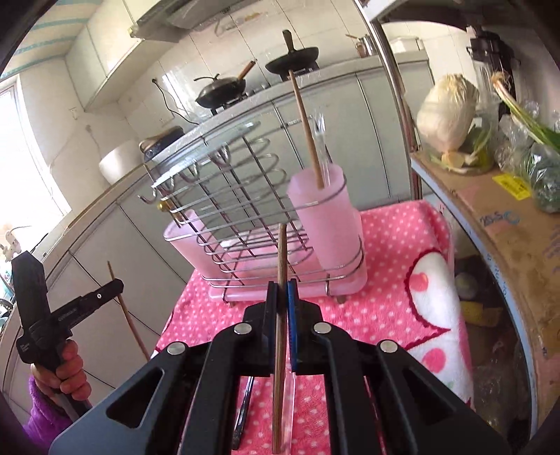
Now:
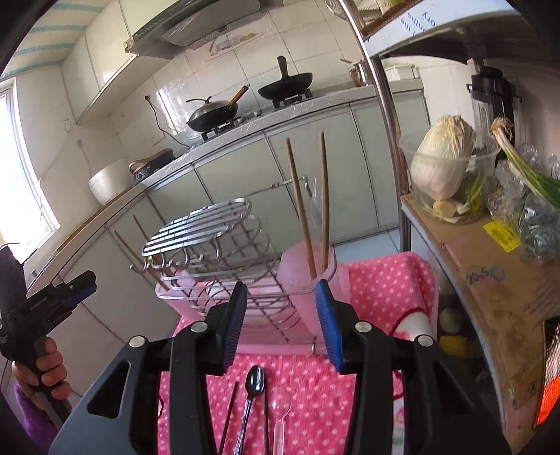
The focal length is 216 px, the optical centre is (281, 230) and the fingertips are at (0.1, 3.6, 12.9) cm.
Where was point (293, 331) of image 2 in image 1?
[304, 266]
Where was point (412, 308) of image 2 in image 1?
[428, 249]
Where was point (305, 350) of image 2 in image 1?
[318, 292]
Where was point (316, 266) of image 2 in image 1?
[323, 177]
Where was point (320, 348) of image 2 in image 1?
[334, 288]
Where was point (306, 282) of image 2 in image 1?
[313, 191]
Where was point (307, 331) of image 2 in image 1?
[319, 266]
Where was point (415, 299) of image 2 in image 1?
[430, 240]
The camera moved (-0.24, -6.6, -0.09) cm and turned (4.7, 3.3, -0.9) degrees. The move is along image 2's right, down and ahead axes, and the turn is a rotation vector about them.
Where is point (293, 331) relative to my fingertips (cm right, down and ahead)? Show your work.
In image 1: (304, 266)
Lens distortion: too large to triangulate
Depth by eye ≈ 27.8 cm
Right of the camera ≈ 1.8 cm
Down from the camera ≈ 14.0 cm
Offset = (right, down, depth) - fingertips = (1.8, 14.0, 27.8) - (0.1, 3.6, 12.9) = (1.7, 10.4, 14.9) cm
Would closing now pinch that exact spot? no
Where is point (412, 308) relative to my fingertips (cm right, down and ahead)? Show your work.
In image 1: (428, 249)
Lens distortion: too large to triangulate
Depth by eye ≈ 26.4 cm
Right of the camera ≈ 19.5 cm
Down from the camera ≈ 11.7 cm
Offset = (right, down, depth) - fingertips = (19.5, 11.7, 26.4) - (0.1, 3.6, 12.9) = (19.4, 8.1, 13.5) cm
Would closing now pinch that exact spot? no
